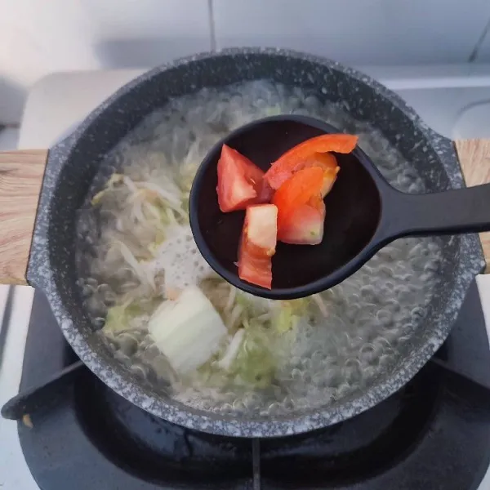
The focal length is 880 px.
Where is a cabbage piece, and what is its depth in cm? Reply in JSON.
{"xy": [187, 330], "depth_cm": 38.3}
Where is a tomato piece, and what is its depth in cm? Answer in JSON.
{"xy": [306, 154], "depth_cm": 36.4}
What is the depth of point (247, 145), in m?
0.386
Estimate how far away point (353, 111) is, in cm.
41.6
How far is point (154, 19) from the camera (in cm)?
44.6
